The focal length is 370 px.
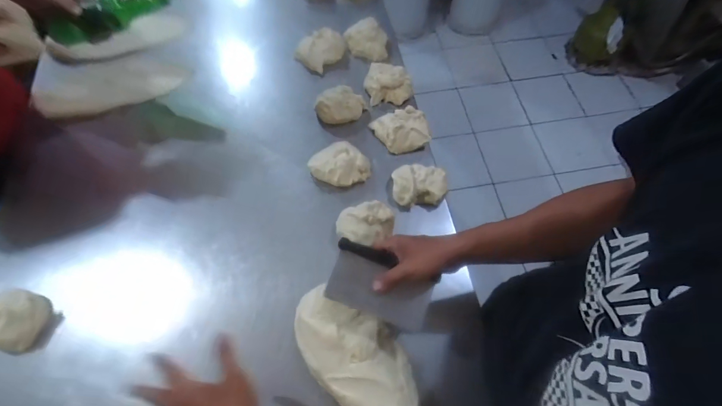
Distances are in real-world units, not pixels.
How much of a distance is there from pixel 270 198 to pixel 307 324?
30.7cm

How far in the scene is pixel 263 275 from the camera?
27.28 inches

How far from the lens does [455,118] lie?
1.932 metres

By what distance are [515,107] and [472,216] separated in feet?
2.211

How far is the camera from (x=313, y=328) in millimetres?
572

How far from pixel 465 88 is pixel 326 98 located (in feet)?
4.702

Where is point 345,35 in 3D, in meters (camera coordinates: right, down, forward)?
(-0.039, -0.419, 0.921)

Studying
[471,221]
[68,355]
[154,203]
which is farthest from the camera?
[471,221]

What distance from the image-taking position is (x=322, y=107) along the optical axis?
81.8 cm

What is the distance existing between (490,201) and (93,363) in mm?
1609

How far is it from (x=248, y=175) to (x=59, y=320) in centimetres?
41.8

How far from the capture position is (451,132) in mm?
1886

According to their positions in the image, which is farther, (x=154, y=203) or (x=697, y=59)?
(x=697, y=59)

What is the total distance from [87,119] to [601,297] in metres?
1.043

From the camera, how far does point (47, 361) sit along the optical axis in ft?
2.070

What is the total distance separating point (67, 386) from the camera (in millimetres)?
613

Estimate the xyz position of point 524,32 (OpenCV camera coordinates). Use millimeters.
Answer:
(967, -1008, 2174)

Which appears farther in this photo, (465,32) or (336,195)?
(465,32)

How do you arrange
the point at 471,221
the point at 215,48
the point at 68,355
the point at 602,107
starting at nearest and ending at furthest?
1. the point at 68,355
2. the point at 215,48
3. the point at 471,221
4. the point at 602,107

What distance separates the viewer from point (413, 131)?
78.4 cm

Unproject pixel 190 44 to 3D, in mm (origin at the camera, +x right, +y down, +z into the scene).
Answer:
(-441, -408, 955)

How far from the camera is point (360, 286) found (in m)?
0.545

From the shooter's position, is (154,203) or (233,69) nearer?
(154,203)
